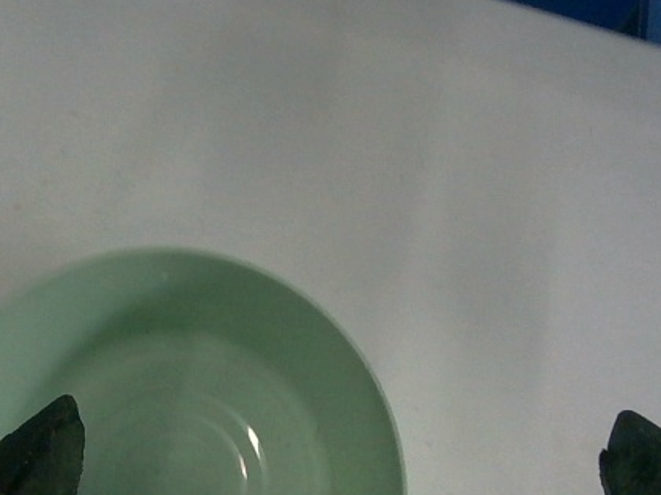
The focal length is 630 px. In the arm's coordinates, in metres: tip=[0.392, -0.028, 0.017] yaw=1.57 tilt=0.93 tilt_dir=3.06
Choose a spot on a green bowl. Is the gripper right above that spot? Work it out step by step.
Green bowl: pixel (183, 454)
Spot straight below the gripper: (285, 476)
Offset right in the picture ~ -0.030 m
Offset up in the picture ~ 0.006 m
Picture right, in the arm's axes = (cos(yaw), sin(yaw)) = (cos(1.57), sin(1.57)) = (0.001, 1.000)
Picture up, in the arm's axes = (-sin(yaw), cos(yaw)) = (-1.000, 0.001)
Move = offset right * picture right + offset up * picture up = -0.030 * (0.001, 1.000) + 0.006 * (-1.000, 0.001) = (-0.006, -0.030) m
Target = tip + move = (0.392, -0.028) + (-0.006, -0.030) = (0.386, -0.058) m
Distance to move = sqrt((-0.006)**2 + (-0.030)**2) = 0.031 m
Lined up (within 0.02 m)? 0.031 >= 0.02, so no
